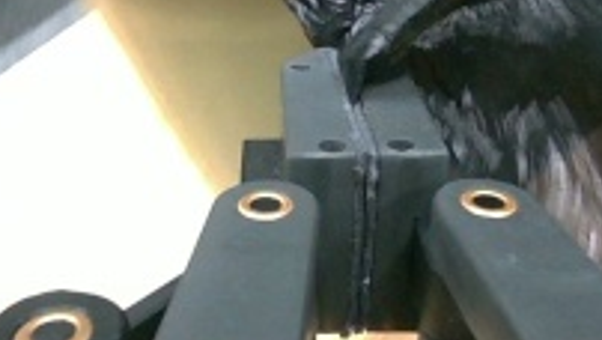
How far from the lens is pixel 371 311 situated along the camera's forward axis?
0.10 metres

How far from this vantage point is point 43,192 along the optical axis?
0.37 m

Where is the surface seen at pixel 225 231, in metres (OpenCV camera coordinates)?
(-0.009, 0.007, 0.074)

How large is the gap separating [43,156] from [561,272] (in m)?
0.38

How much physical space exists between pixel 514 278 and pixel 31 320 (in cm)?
4.8

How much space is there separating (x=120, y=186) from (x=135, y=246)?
0.148ft

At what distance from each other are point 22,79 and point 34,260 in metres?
0.17

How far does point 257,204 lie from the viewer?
0.08 meters

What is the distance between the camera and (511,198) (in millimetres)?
80

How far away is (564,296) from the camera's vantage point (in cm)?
6.4

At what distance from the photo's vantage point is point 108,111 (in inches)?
16.15

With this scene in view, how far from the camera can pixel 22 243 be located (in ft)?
1.15

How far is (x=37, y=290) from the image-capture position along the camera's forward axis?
12.93 inches

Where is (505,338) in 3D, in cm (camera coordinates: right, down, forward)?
(1.9, 1.6, 6.3)

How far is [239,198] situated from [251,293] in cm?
1.8

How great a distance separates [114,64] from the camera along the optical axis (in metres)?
0.44

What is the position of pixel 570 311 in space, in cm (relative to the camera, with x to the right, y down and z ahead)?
(2.5, 1.3, 6.2)
